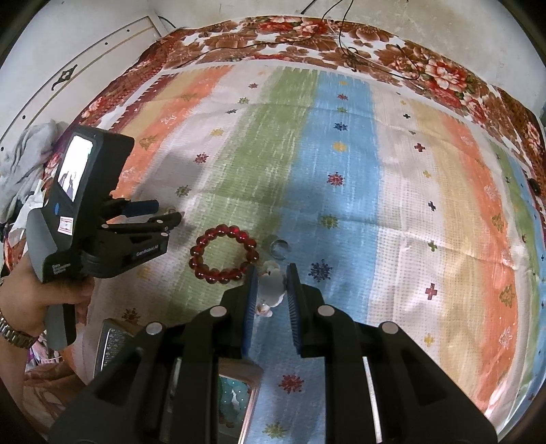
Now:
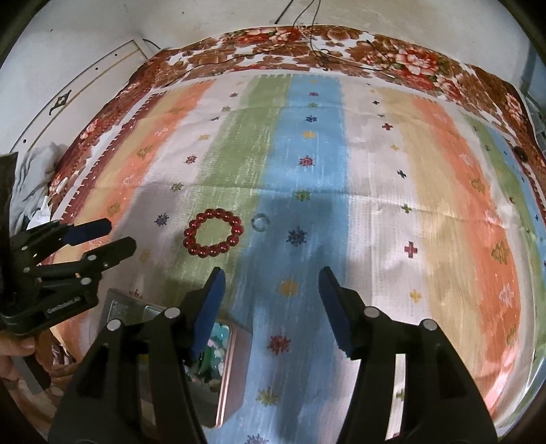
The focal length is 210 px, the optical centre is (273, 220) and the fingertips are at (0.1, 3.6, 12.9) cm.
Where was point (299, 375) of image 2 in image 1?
[310, 414]
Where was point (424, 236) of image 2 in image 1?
[444, 276]
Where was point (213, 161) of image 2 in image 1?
[227, 164]
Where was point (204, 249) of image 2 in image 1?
[213, 274]
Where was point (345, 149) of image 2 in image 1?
[378, 170]
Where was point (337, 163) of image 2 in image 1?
[369, 186]
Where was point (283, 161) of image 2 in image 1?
[309, 175]
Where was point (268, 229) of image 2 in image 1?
[289, 258]
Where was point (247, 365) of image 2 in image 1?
[256, 401]
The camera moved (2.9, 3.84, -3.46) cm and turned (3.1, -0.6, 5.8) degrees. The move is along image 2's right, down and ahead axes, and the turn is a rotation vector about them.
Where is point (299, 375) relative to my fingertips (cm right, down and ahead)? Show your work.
In image 1: (310, 414)
Lens distortion: too large to triangulate
Estimated depth ≈ 15.6 cm
Right of the camera ≈ 2.4 cm
Down from the camera ≈ 14.4 cm
From the fingertips = (right, down, depth) - fingertips = (2.4, 14.4, 15.6) - (0.1, 3.6, 12.9) = (2.3, 10.8, 2.7) cm
Between the fingers? no
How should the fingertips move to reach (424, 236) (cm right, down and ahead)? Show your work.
In image 1: (444, 276)
Lens distortion: too large to triangulate
Estimated depth ≈ 21.5 cm
Right of the camera ≈ 19.1 cm
Down from the camera ≈ 1.9 cm
From the fingertips = (right, down, depth) - fingertips = (19.1, 1.9, 21.5) - (0.1, 3.6, 12.9) = (19.0, -1.7, 8.6) cm
Between the fingers? no
